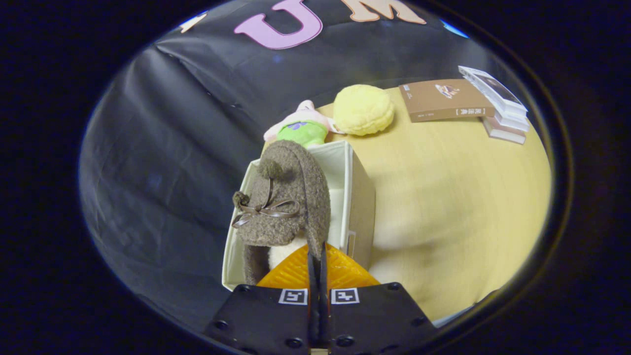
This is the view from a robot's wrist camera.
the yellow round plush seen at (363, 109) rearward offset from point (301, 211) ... 17.8 centimetres
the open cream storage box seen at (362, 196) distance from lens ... 21.5 centimetres
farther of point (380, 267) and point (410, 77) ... Point (410, 77)
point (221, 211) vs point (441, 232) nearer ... Point (441, 232)
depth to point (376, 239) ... 28.7 centimetres
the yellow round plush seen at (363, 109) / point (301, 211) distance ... 30.3 centimetres
